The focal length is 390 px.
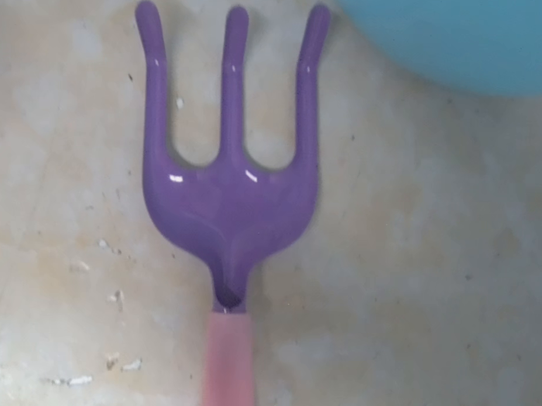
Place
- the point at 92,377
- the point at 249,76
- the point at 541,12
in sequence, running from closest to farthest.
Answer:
the point at 541,12 < the point at 92,377 < the point at 249,76

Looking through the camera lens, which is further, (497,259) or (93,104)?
(497,259)

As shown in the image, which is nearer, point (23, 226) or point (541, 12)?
point (541, 12)

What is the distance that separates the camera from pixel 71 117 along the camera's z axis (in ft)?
0.51

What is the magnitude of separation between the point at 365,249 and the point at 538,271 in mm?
74

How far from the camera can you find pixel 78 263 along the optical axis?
14.9 centimetres

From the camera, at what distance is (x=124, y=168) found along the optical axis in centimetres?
15.6

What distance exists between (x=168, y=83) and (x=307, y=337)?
114 millimetres

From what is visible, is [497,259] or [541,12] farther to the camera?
[497,259]

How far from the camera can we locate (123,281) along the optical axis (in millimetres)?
152

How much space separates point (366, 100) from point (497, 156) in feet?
0.20

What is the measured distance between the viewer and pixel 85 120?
155 mm

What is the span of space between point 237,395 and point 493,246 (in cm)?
12.2

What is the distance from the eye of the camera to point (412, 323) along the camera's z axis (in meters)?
0.17

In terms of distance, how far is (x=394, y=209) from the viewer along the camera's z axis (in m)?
0.18

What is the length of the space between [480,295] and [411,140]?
67mm

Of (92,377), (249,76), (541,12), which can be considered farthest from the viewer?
(249,76)

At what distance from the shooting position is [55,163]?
0.15 metres

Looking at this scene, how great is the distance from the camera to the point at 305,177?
0.17 meters

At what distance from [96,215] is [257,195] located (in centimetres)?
6.7

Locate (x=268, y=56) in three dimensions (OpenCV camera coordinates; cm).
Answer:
(-0.3, -5.8, 17.2)

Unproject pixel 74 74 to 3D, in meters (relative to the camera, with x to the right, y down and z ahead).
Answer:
(-0.083, -0.050, 0.156)

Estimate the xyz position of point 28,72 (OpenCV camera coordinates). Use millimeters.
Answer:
(-102, -51, 152)
